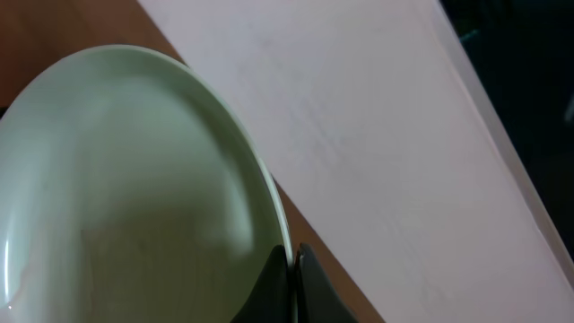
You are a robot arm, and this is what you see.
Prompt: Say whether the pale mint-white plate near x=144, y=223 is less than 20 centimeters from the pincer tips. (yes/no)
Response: yes

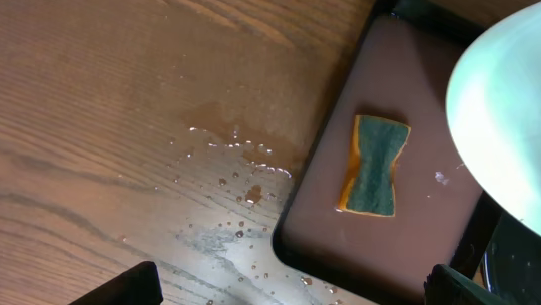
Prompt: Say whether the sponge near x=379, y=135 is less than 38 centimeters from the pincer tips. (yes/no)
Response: yes

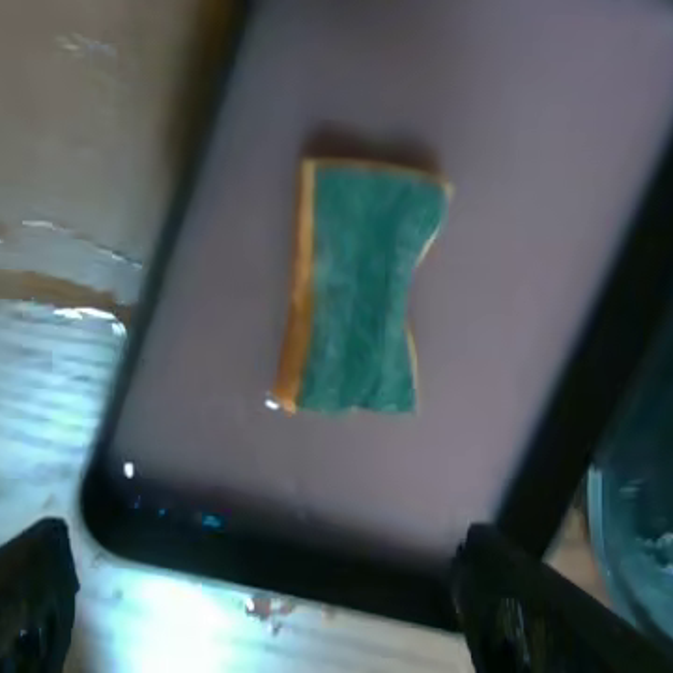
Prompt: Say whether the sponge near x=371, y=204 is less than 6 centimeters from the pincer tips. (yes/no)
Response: no

